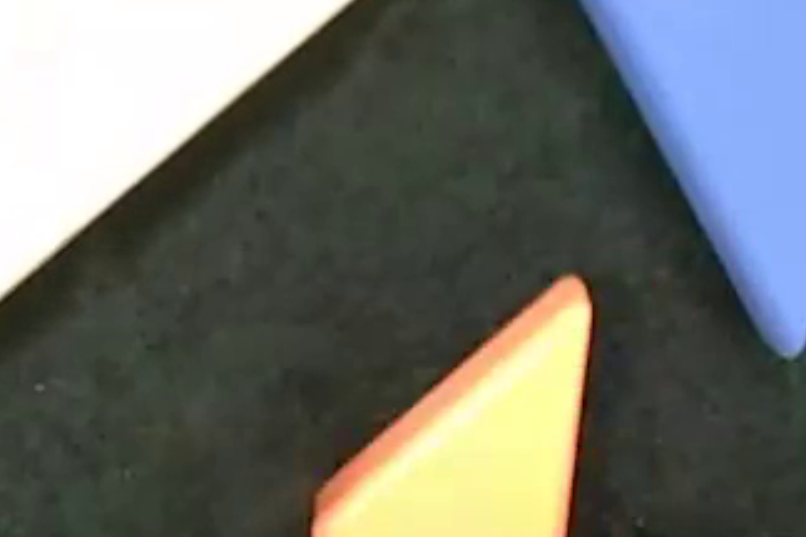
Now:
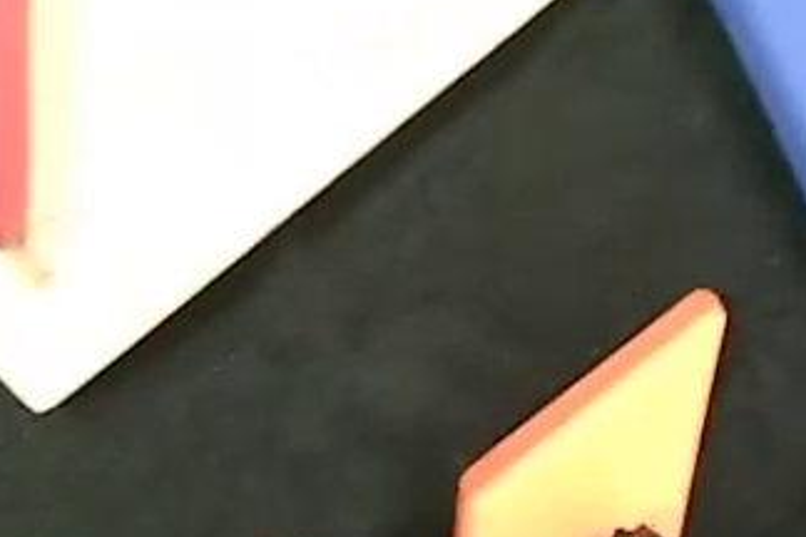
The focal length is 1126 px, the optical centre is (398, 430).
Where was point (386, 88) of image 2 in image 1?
[194, 79]
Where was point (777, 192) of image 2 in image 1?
[657, 200]
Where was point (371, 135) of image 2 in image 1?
[177, 133]
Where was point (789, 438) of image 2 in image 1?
[682, 473]
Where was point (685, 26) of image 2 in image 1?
[542, 9]
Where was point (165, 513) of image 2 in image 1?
out of view
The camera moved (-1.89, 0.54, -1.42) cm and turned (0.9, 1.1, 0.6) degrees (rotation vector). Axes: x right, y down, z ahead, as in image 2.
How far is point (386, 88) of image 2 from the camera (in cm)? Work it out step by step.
In image 1: (194, 79)
Lens distortion: small
With the camera's turn undone = (194, 79) rotated by (-0.9, -1.1, -0.6) degrees = (169, 99)
Shift in x = 169 - 386 = -217 px
Pixels from centre = 169 - 398 = -229 px
Depth = (focal length * move right - pixels from centre * move ahead) / shift = (1126 * (-1.89) - (-229) * (-1.42)) / (-217) = (-2128.14 - 325.18) / (-217) = -2453.32 / (-217) = 11.3 cm
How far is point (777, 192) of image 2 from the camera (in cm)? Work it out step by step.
In image 1: (657, 200)
Lens distortion: small
With the camera's turn undone = (657, 200) rotated by (-0.9, -1.1, -0.6) degrees = (631, 217)
Shift in x = 631 - 777 = -146 px
Pixels from centre = 631 - 398 = 233 px
Depth = (focal length * move right - pixels from centre * move ahead) / shift = (1126 * (-1.89) - 233 * (-1.42)) / (-146) = (-2128.14 - (-330.86)) / (-146) = -1797.28 / (-146) = 12.3 cm
